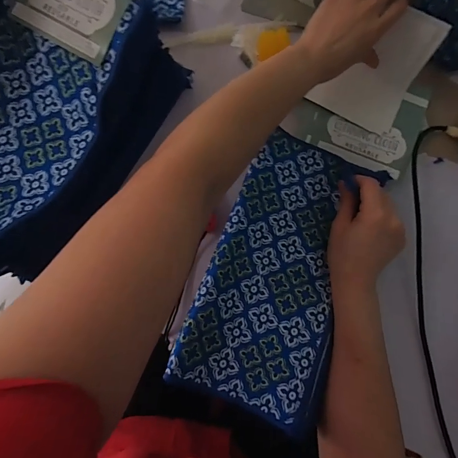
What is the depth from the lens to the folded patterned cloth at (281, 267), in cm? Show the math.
Opposite edges: (338, 156), (236, 406)
Physical span across the line of sight ≈ 28.3 cm
Apparent span = sqrt((338 - 236)^2 + (406 - 156)^2) = 270 px
Focal length ≈ 330 px
Distance = focal length * physical span / apparent span = 330 * 28.3 / 270 = 34.6 cm
